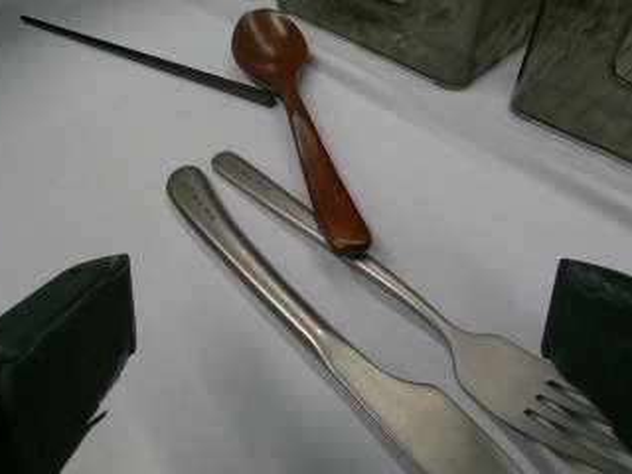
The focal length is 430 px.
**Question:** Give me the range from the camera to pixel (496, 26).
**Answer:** 204 mm or so.

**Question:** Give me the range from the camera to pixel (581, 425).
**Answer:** 120 mm or so.

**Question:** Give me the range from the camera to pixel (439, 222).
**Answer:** 167 mm or so.

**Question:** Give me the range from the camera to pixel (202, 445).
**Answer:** 125 mm or so.

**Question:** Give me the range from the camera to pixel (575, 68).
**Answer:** 172 mm or so.

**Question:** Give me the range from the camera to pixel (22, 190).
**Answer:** 200 mm or so.

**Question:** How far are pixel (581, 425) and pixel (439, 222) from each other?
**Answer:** About 78 mm, straight-line.

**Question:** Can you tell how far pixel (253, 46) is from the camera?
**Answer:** Estimated at 222 mm.

